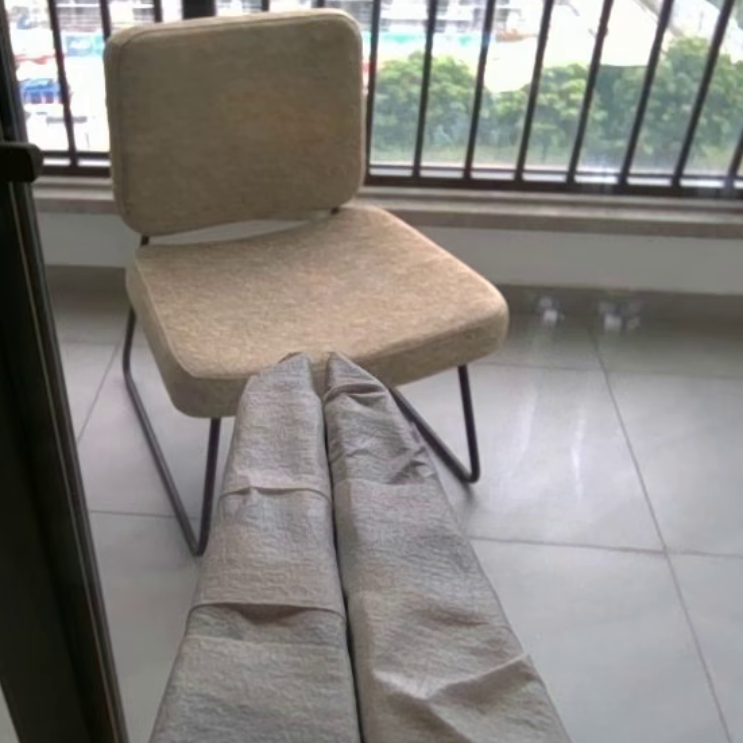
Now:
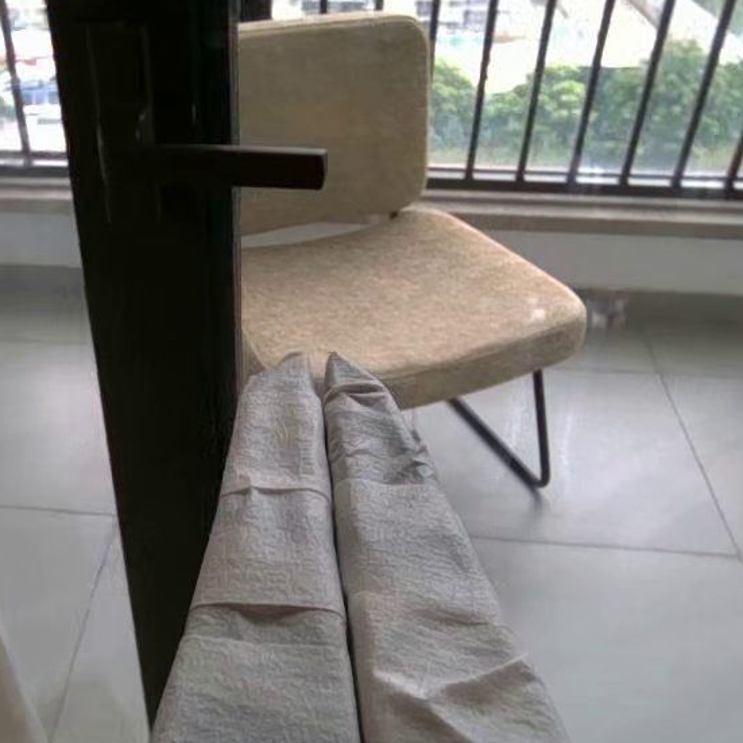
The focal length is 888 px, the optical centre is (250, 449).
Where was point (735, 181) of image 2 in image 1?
[682, 178]
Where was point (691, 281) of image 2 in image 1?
[640, 278]
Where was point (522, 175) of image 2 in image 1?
[471, 173]
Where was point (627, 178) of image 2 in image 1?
[574, 176]
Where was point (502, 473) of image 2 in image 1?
[436, 469]
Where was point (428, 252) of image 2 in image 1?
[359, 249]
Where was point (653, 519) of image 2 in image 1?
[582, 515]
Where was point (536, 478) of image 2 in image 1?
[467, 473]
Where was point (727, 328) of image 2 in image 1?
[677, 325]
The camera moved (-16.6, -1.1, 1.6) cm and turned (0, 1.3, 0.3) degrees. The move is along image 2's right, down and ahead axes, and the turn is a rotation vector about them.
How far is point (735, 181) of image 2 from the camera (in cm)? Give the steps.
Same point in image 1: (682, 178)
Lens distortion: small
Corrected for the turn = (682, 178) rotated by (0, -1.3, -0.3) degrees = (656, 179)
Shift in x = 656 − 735 = -79 px
Pixels from centre = 656 − 250 = 406 px
Depth = (focal length × move right − pixels from centre × move ahead) / shift = (888 × (-16.6) − 406 × 1.6) / (-79) = (-14740.8 − 649.6) / (-79) = -15390.4 / (-79) = 194.8 cm
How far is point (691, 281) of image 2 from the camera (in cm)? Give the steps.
Same point in image 1: (640, 278)
Lens distortion: small
Corrected for the turn = (640, 278) rotated by (0, -1.3, -0.3) degrees = (615, 278)
Shift in x = 615 − 691 = -76 px
Pixels from centre = 615 − 250 = 365 px
Depth = (focal length × move right − pixels from centre × move ahead) / shift = (888 × (-16.6) − 365 × 1.6) / (-76) = (-14740.8 − 584) / (-76) = -15324.8 / (-76) = 201.6 cm
